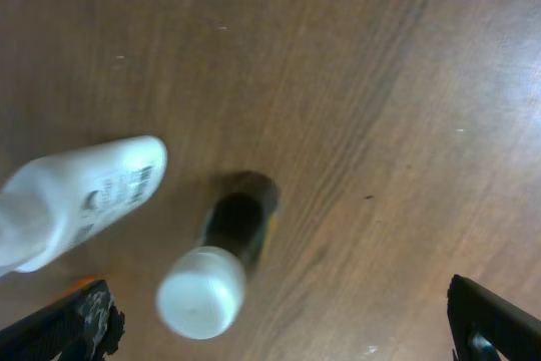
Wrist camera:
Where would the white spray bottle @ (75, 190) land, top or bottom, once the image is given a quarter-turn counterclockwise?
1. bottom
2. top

1

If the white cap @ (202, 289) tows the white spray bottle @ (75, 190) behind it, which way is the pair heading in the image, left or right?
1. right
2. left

1

